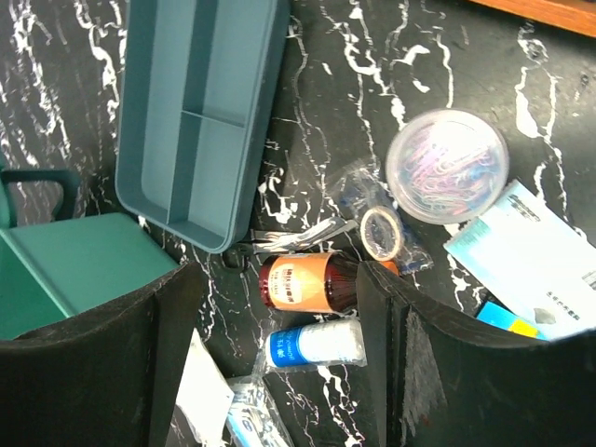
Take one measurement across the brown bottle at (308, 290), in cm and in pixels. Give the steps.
Physical size ~ 4.1 cm
Endpoints: (308, 253), (308, 311)
Size in pixels = 311 - 253 = 58 px
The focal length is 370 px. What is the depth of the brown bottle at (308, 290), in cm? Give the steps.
Depth = focal length * physical size / size in pixels = 370 * 4.1 / 58 = 26.2 cm
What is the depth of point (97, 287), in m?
0.31
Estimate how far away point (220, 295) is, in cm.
36.6
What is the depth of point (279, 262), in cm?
27.7
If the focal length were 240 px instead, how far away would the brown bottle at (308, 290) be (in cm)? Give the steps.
Depth = focal length * physical size / size in pixels = 240 * 4.1 / 58 = 17.0 cm
